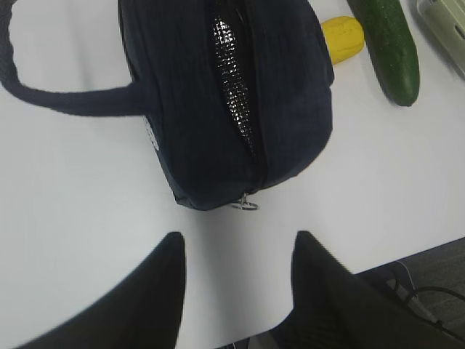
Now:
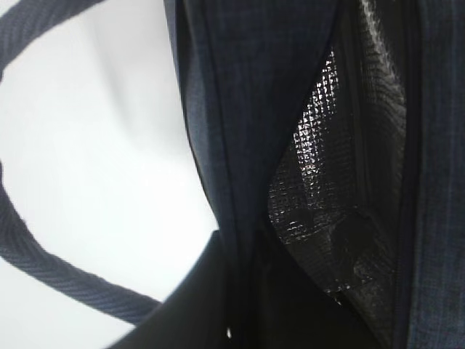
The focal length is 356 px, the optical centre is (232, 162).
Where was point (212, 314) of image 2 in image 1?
on the gripper
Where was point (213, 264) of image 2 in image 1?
on the gripper
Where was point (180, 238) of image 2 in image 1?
[111, 206]
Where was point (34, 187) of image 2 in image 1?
out of view
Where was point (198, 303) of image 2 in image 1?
on the gripper
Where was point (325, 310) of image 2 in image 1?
on the gripper
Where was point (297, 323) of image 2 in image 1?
on the gripper
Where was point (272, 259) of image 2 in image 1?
on the gripper
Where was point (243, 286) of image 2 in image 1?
on the gripper
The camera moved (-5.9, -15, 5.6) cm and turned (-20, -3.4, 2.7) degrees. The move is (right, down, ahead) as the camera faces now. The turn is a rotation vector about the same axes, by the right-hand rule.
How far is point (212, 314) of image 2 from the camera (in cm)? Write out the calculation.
Same point in image 1: it moves with the camera, so can't triangulate
Depth by eye ~ 7.2 cm
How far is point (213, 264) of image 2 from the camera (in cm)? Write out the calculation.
Same point in image 1: it moves with the camera, so can't triangulate
Depth by eye ~ 9.3 cm
